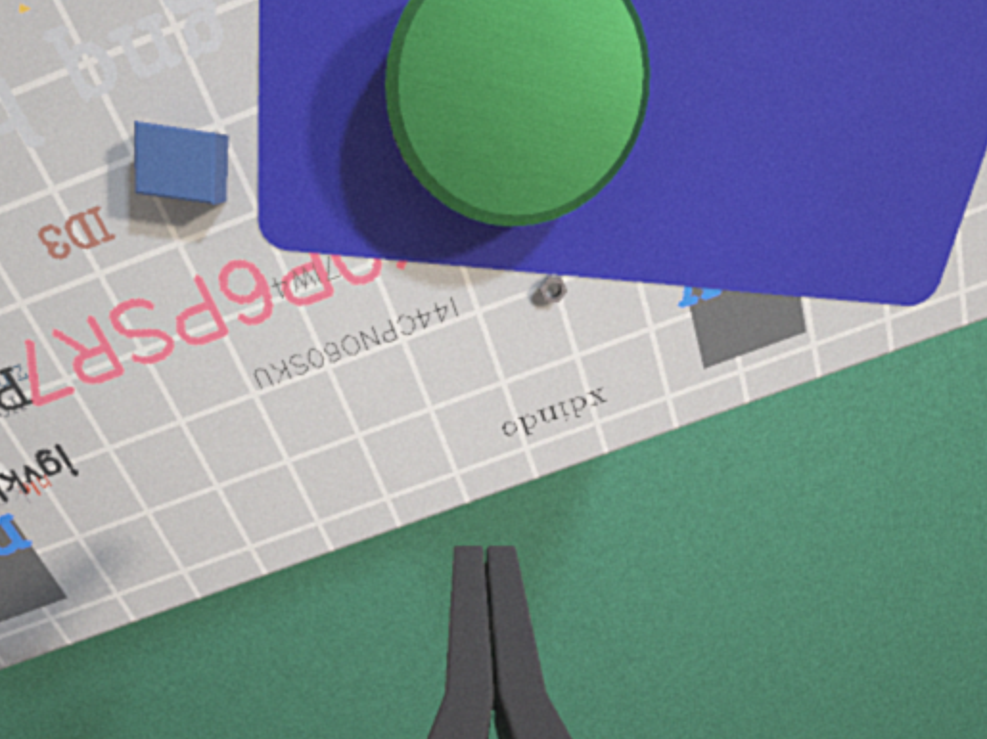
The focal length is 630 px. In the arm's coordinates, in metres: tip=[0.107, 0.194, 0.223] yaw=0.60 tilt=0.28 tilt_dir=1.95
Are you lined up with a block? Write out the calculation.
Block: pixel (181, 163)
Going straight down, the gripper lands at: (438, 358)
Gap right in the picture ~ -0.088 m
Gap up in the picture ~ 0.075 m
Picture right, in the arm's axes = (cos(yaw), sin(yaw)) = (cos(0.60), sin(0.60)) = (0.825, 0.565)
Picture up, in the arm's axes = (-sin(yaw), cos(yaw)) = (-0.565, 0.825)
Move = gap right * picture right + gap up * picture up = -0.088 * (0.825, 0.565) + 0.075 * (-0.565, 0.825) = (-0.115, 0.012) m
Goal = tip + move = (0.107, 0.194) + (-0.115, 0.012) = (-0.008, 0.206) m
Distance to move = sqrt((-0.115)**2 + 0.012**2) = 0.116 m
Lined up (within 0.02 m)? 0.116 >= 0.02, so no
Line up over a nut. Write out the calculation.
Nut: pixel (560, 291)
Going straight down, the gripper lands at: (438, 358)
Gap right in the picture ~ 0.048 m
Gap up in the picture ~ 0.028 m
Picture right, in the arm's axes = (cos(yaw), sin(yaw)) = (cos(0.60), sin(0.60)) = (0.825, 0.565)
Picture up, in the arm's axes = (-sin(yaw), cos(yaw)) = (-0.565, 0.825)
Move = gap right * picture right + gap up * picture up = 0.048 * (0.825, 0.565) + 0.028 * (-0.565, 0.825) = (0.024, 0.050) m
Goal = tip + move = (0.107, 0.194) + (0.024, 0.050) = (0.131, 0.244) m
Distance to move = sqrt(0.024**2 + 0.050**2) = 0.055 m
Lined up before the move (within 0.02 m)? 0.055 >= 0.02, so no
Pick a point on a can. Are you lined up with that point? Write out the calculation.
Can: pixel (518, 79)
Going straight down, the gripper lands at: (438, 358)
Gap right in the picture ~ 0.022 m
Gap up in the picture ~ 0.101 m
Picture right, in the arm's axes = (cos(yaw), sin(yaw)) = (cos(0.60), sin(0.60)) = (0.825, 0.565)
Picture up, in the arm's axes = (-sin(yaw), cos(yaw)) = (-0.565, 0.825)
Move = gap right * picture right + gap up * picture up = 0.022 * (0.825, 0.565) + 0.101 * (-0.565, 0.825) = (-0.039, 0.096) m
Goal = tip + move = (0.107, 0.194) + (-0.039, 0.096) = (0.068, 0.290) m
Distance to move = sqrt((-0.039)**2 + 0.096**2) = 0.104 m
Lined up (within 0.02 m)? 0.104 >= 0.02, so no
